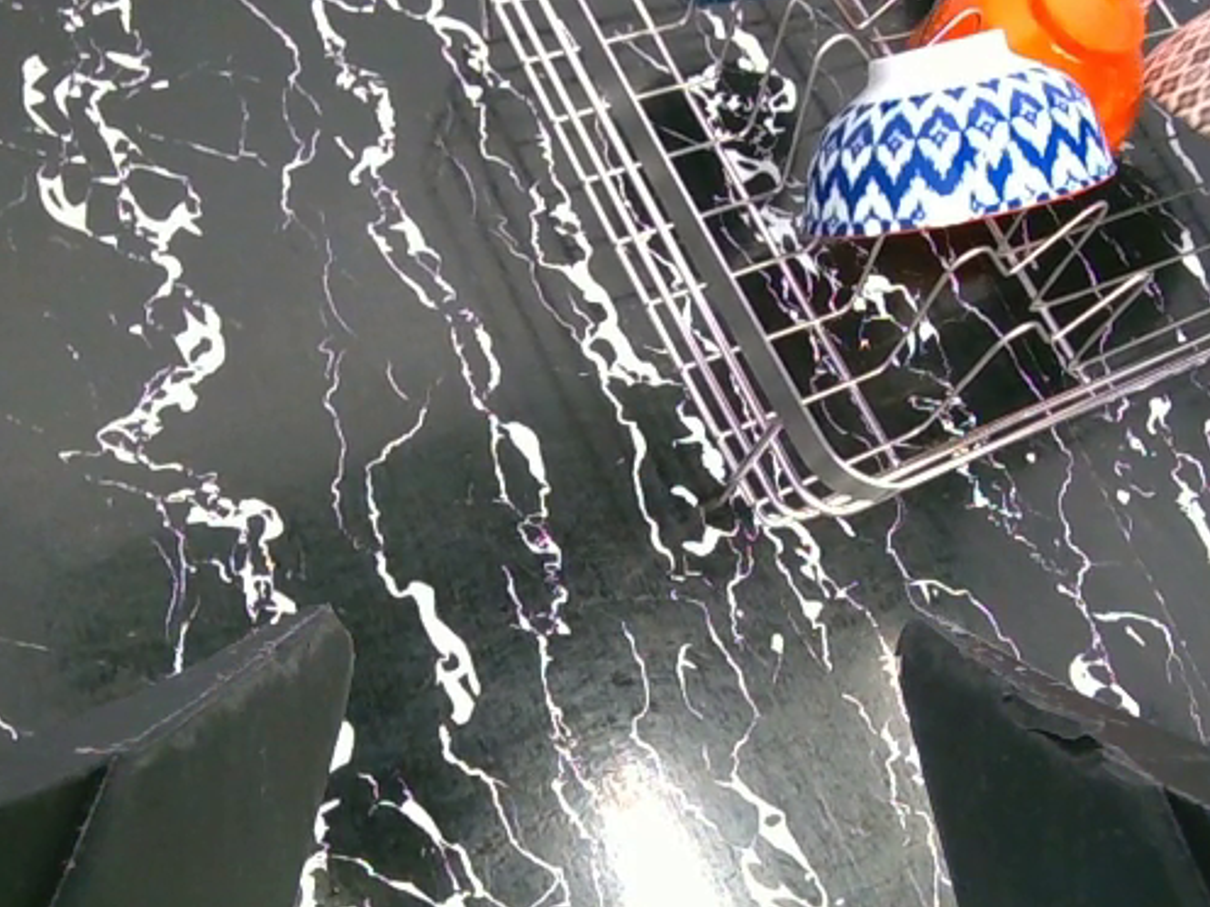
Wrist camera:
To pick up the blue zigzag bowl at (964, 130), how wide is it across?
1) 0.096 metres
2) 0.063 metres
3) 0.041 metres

1)

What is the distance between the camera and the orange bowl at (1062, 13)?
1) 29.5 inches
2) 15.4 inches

2)

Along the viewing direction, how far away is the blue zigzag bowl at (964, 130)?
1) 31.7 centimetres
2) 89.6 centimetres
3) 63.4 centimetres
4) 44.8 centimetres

1)

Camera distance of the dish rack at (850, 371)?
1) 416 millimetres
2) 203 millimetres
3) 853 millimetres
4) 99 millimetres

1)

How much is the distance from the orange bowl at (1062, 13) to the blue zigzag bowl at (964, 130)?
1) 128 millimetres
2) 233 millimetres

1)

